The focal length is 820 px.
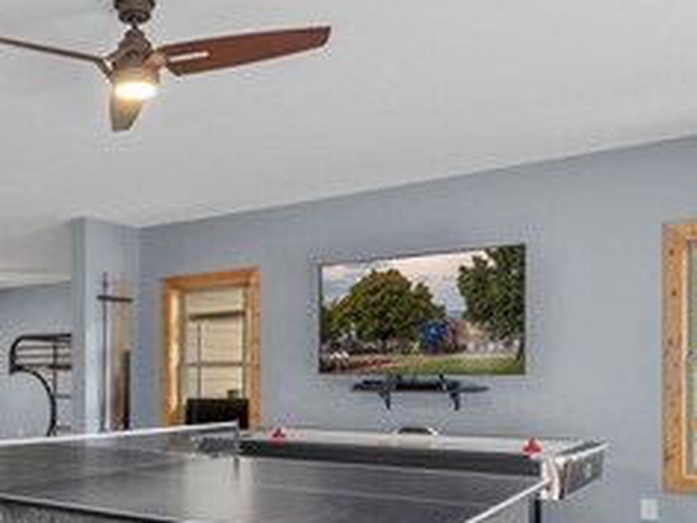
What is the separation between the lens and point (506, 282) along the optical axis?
5.76 metres

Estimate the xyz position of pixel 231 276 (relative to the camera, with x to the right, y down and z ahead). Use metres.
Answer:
(-0.98, 0.12, 6.79)

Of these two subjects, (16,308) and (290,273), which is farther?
(16,308)

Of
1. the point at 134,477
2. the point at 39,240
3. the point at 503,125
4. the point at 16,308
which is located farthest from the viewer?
the point at 16,308

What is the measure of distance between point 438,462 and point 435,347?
1.53 m

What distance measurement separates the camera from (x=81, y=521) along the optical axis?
1850 millimetres

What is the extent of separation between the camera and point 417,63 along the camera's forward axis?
13.0ft

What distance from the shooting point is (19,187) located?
558 cm

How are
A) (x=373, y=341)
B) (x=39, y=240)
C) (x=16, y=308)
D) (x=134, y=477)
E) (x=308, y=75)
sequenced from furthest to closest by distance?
(x=16, y=308) > (x=39, y=240) > (x=373, y=341) > (x=308, y=75) > (x=134, y=477)

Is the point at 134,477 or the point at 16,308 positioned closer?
the point at 134,477

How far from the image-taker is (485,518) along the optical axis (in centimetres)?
200

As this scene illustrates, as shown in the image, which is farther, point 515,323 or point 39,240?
point 39,240

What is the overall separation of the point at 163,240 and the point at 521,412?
10.8 feet

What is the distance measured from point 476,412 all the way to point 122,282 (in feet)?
10.5

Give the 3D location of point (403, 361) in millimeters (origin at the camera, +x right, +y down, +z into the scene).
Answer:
(329, 715, 5943)

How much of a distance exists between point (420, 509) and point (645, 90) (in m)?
3.11

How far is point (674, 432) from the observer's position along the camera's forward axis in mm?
5302

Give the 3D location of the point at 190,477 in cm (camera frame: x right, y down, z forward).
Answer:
(-50, 69, 252)

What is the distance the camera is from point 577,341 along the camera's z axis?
18.4 ft

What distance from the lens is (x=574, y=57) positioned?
4081 mm

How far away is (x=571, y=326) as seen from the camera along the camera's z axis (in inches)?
222

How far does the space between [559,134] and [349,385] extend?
213 centimetres

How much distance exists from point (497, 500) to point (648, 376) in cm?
338
